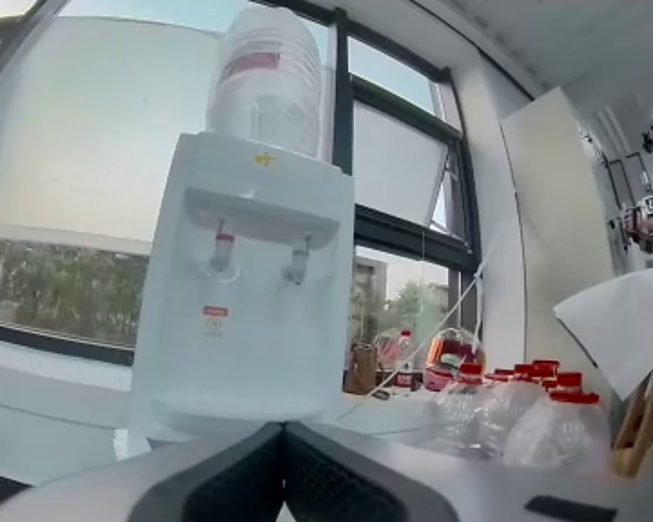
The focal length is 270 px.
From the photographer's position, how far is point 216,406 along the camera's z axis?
0.956ft

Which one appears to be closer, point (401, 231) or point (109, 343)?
point (109, 343)

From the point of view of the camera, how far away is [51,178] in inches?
27.63

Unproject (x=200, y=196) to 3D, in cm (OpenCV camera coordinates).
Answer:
(-17.0, -9.2, 34.7)

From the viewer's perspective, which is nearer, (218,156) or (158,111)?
(218,156)

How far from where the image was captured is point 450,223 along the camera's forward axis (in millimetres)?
1650

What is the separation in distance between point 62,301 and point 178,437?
808 millimetres

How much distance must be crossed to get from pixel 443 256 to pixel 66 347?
5.331 feet

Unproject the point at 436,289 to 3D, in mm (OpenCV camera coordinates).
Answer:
(628, 151, 1537)

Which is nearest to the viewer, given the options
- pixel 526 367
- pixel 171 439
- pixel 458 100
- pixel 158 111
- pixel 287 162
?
pixel 171 439

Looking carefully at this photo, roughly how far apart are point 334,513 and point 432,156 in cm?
188.6

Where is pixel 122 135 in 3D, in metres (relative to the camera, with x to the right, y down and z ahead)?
(-0.773, -0.522, 0.856)

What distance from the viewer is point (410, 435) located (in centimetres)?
71.7

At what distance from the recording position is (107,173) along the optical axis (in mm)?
807

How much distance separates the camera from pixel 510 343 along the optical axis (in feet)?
4.00

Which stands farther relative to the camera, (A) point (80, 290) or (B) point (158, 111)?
(B) point (158, 111)

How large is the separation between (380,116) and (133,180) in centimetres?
131.8

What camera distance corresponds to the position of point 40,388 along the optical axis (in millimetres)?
342

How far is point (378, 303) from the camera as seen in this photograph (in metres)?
1.37

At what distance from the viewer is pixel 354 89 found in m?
1.38

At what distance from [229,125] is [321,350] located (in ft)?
1.41

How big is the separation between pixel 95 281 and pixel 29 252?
28.6 centimetres

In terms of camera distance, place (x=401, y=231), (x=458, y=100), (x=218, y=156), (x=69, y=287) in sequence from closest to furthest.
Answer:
(x=218, y=156), (x=69, y=287), (x=401, y=231), (x=458, y=100)
